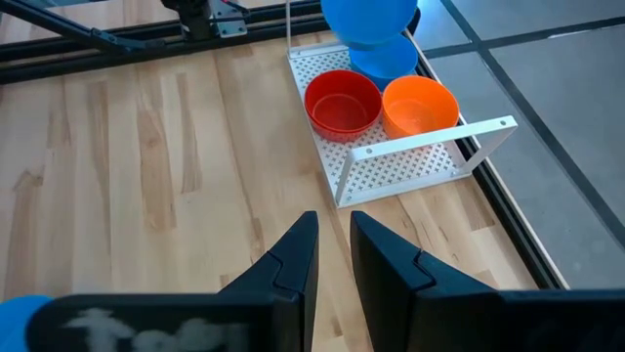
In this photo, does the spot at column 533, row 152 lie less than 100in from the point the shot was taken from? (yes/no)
yes
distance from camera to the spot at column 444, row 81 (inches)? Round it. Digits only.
68
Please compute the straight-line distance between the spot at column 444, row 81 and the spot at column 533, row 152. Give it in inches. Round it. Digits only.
22
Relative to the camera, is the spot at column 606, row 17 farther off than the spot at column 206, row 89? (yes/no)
yes
